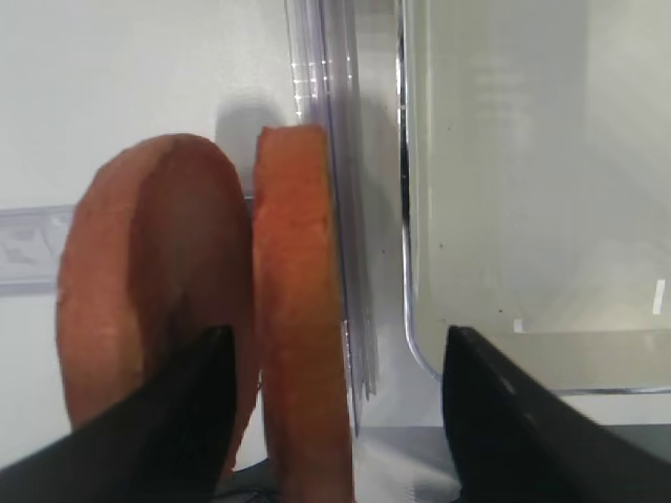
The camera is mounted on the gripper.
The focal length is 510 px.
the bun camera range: 94 mm
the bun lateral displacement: left by 8 mm
